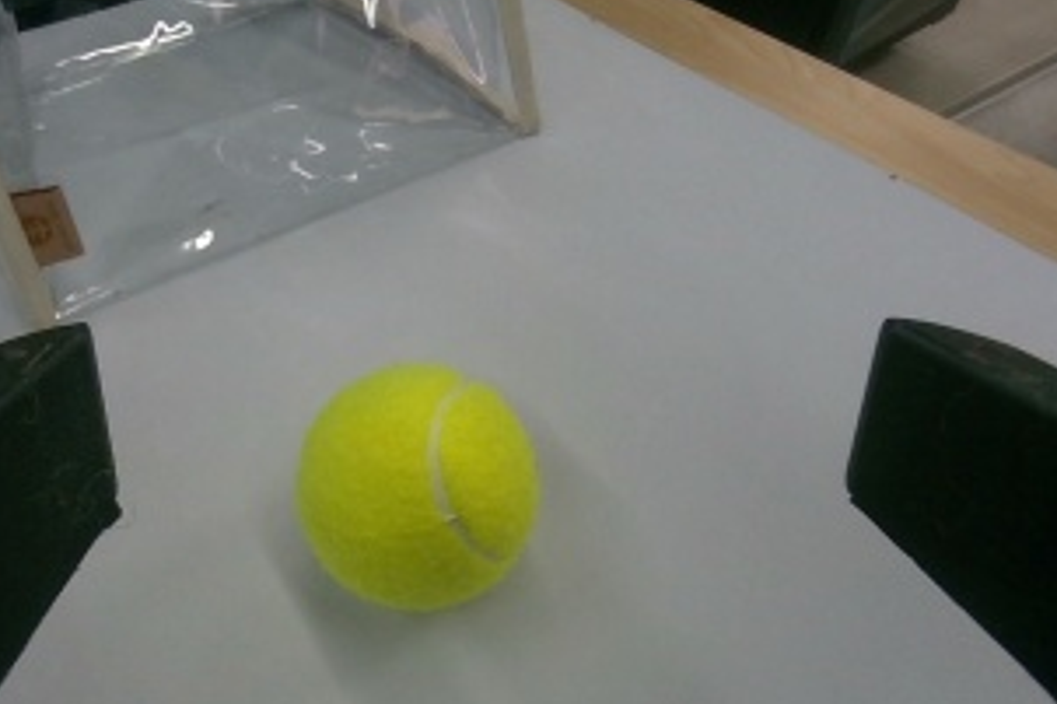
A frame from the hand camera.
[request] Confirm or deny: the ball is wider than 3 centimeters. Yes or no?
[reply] yes
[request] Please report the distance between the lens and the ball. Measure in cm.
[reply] 18.0 centimeters
